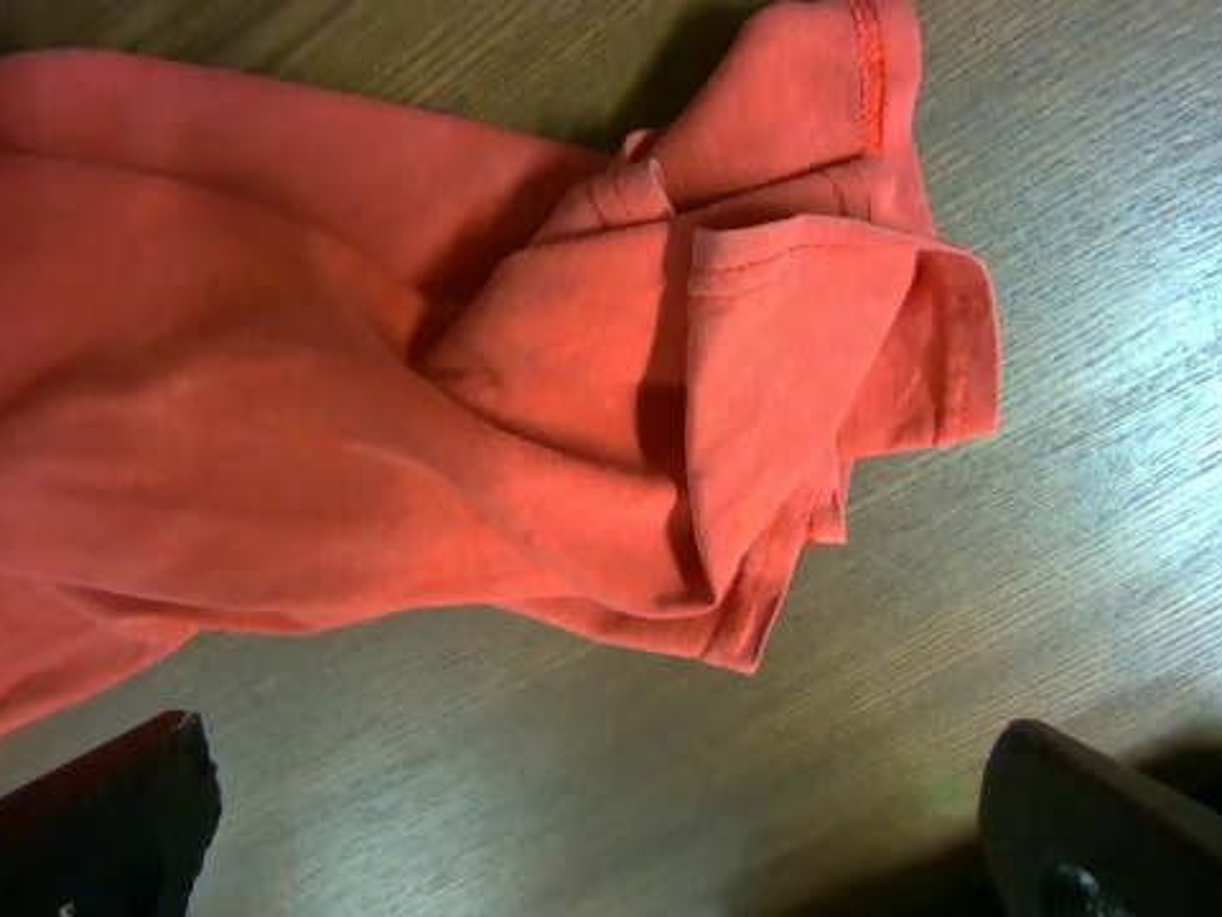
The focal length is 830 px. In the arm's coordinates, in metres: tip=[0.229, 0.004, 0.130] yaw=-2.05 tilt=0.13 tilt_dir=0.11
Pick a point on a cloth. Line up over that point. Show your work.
Cloth: pixel (281, 357)
Going straight down, the gripper lands at: (635, 434)
Gap right in the image ≈ -0.094 m
Gap up in the image ≈ 0.018 m
Image right, in the arm's axes = (cos(yaw), sin(yaw)) = (cos(-2.05), sin(-2.05)) = (-0.461, -0.887)
Image up, in the arm's axes = (-sin(yaw), cos(yaw)) = (0.887, -0.461)
Move = gap right * image right + gap up * image up = -0.094 * (-0.461, -0.887) + 0.018 * (0.887, -0.461) = (0.059, 0.075) m
Goal = tip + move = (0.229, 0.004) + (0.059, 0.075) = (0.288, 0.079) m
Length of the move = sqrt(0.059^2 + 0.075^2) = 0.095 m
Lined up before moving (within 0.02 m)? 0.095 >= 0.02, so no
